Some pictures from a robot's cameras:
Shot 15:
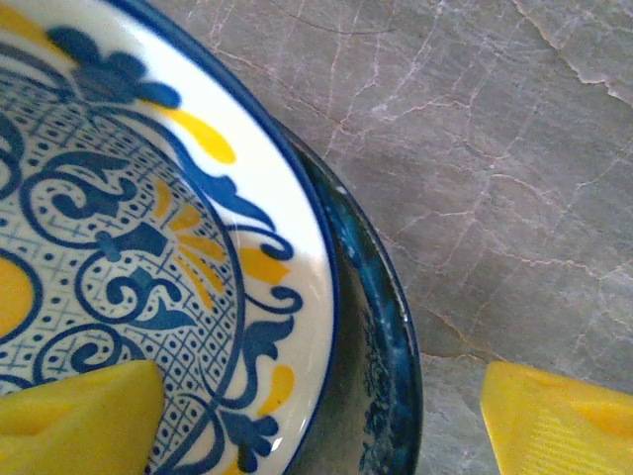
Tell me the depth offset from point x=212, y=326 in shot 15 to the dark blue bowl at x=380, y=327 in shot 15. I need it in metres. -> -0.027 metres.
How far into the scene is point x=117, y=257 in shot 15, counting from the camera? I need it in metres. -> 0.091 metres.
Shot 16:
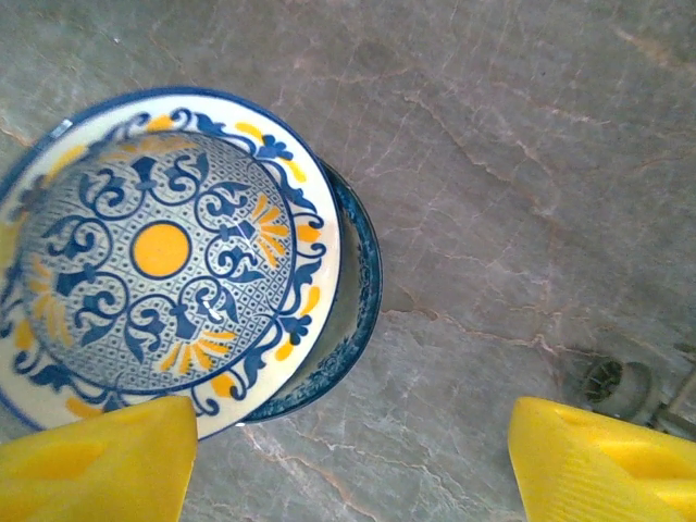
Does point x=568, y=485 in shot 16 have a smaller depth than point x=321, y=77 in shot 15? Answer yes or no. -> Yes.
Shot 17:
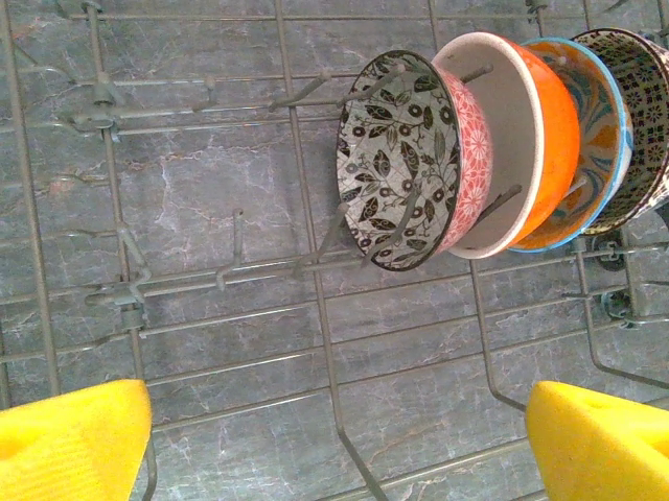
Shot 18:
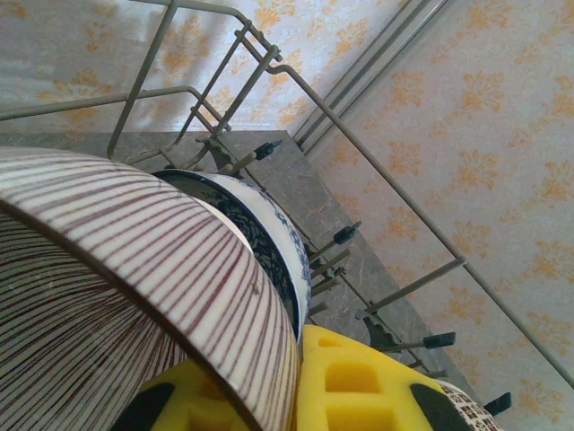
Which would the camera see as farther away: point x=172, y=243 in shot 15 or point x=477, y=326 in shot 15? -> Point x=477, y=326 in shot 15.
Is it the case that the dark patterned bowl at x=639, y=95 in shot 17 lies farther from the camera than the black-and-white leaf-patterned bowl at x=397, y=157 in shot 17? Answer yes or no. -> No.
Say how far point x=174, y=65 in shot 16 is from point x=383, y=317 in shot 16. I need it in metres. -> 0.176 metres.
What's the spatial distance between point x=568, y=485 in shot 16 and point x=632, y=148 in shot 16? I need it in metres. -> 0.210 metres.
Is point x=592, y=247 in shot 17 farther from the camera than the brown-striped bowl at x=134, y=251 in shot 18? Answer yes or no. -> Yes.
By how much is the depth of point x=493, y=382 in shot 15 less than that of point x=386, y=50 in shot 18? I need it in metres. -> 0.370 metres.
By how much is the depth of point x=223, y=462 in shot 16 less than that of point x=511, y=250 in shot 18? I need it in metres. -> 0.215 metres.
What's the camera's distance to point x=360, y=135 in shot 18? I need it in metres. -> 0.531 metres.
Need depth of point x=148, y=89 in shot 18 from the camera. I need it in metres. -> 0.315 metres.
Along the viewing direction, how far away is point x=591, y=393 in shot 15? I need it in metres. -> 0.073 metres.
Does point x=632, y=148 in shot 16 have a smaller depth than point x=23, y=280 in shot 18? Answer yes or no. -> No.
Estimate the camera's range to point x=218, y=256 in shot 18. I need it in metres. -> 0.063 metres.
